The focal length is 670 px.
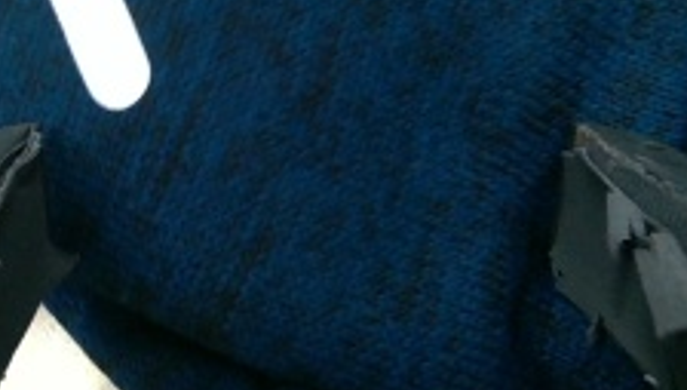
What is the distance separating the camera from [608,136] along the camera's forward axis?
0.095 m

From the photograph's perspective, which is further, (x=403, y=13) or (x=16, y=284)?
(x=403, y=13)

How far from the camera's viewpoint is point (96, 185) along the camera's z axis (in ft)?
0.323

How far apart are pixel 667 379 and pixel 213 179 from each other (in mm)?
69

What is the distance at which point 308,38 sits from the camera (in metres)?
0.110

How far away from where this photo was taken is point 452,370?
9.7 centimetres

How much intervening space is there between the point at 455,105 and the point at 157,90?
5.0 centimetres

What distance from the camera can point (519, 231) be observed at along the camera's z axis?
0.103 meters

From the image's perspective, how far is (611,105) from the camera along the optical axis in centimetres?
10.5

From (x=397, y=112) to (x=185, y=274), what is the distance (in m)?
0.041

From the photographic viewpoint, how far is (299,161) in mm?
104

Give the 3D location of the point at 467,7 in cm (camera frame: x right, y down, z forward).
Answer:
(2.0, -3.1, 11.0)

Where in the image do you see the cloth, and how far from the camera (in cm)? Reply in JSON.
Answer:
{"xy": [394, 69], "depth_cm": 10.8}

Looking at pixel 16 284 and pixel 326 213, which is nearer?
pixel 16 284

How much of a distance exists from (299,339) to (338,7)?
0.055m

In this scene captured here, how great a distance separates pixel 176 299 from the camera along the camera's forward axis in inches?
3.79

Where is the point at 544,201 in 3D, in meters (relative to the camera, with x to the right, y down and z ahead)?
(0.029, 0.001, 0.105)
